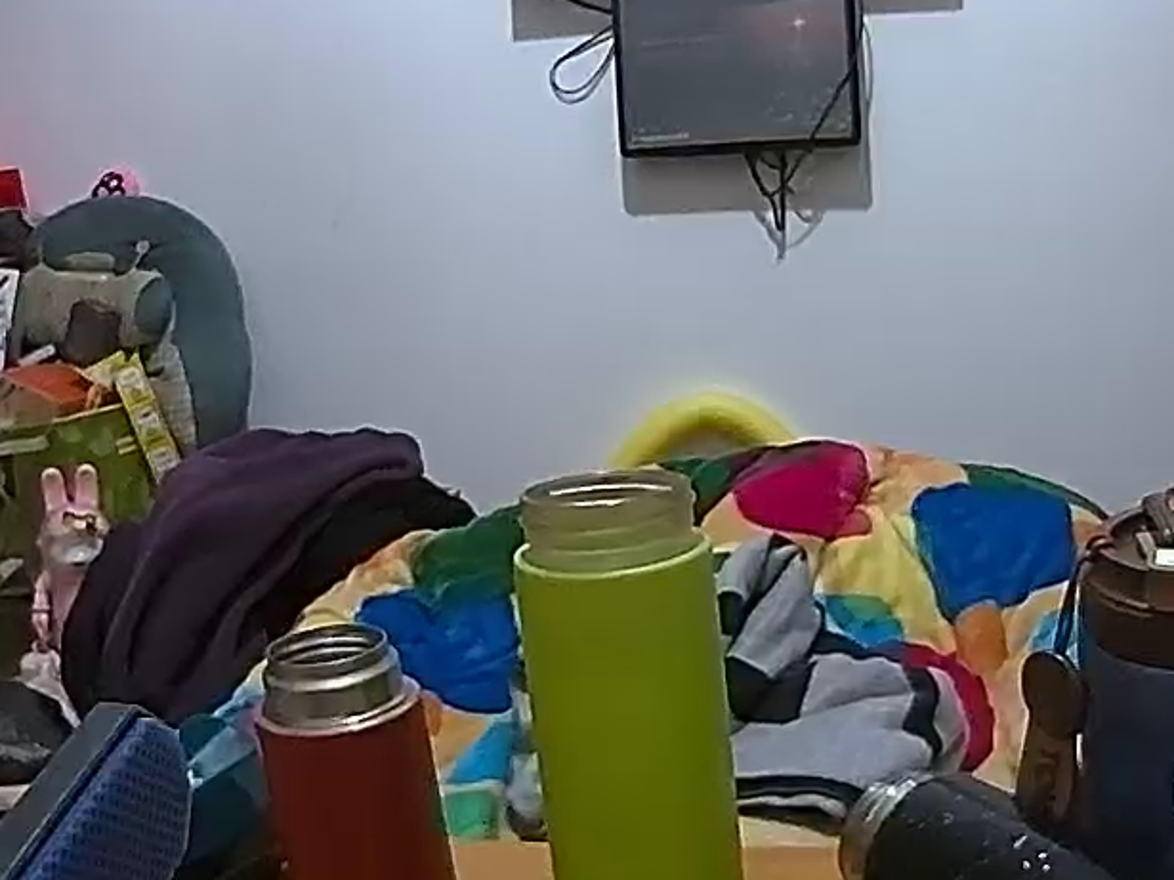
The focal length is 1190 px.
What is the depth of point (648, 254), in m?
2.025
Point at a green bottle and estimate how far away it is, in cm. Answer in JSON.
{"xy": [619, 619], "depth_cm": 33.8}
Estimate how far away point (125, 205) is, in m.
2.076
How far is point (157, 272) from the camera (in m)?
2.018
